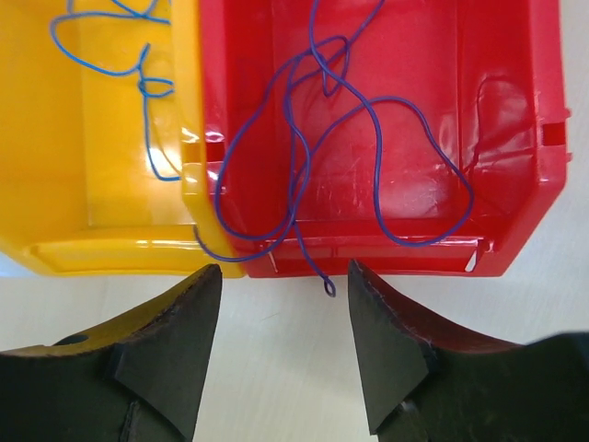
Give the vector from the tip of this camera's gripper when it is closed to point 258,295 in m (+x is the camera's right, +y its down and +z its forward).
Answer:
(-0.018, 0.024, 0.071)

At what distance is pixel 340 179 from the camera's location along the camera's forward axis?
0.204 meters

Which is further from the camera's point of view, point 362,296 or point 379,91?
point 379,91

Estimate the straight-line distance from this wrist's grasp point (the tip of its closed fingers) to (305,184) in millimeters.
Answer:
71

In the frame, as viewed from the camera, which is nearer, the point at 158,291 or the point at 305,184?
the point at 305,184

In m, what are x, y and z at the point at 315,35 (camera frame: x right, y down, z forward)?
(0.010, -0.104, 0.200)

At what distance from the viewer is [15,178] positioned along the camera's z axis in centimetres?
18.7

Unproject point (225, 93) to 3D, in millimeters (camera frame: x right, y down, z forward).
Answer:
(-26, -48, 133)

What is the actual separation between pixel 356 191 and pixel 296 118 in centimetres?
5.3

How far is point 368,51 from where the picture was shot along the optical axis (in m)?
0.197

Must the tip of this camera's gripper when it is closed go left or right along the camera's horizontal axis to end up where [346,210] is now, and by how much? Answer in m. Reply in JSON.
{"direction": "right", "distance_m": 0.033}

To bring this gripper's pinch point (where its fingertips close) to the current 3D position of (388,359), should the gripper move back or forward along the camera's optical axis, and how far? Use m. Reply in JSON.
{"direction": "back", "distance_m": 0.063}

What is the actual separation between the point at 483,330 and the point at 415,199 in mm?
81

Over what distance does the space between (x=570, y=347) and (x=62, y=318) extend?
0.948 feet

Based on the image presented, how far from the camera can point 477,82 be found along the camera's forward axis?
16.9 centimetres

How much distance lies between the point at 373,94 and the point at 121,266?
0.534 ft

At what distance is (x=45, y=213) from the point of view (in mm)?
201

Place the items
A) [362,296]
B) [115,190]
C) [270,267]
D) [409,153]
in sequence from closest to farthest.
[362,296] < [270,267] < [409,153] < [115,190]

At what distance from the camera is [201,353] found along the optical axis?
0.384 feet

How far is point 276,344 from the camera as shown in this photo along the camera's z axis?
221 millimetres

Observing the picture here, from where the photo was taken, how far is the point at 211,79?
0.134 metres

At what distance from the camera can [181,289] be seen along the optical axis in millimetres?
112

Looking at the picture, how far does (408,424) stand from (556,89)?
114 millimetres

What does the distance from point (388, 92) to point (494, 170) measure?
0.073 m

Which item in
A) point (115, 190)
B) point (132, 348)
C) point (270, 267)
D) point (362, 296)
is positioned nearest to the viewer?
point (132, 348)

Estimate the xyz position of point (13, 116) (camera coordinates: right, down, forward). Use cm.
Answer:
(-14.8, -5.6, 18.8)

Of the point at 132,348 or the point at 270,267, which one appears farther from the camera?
the point at 270,267
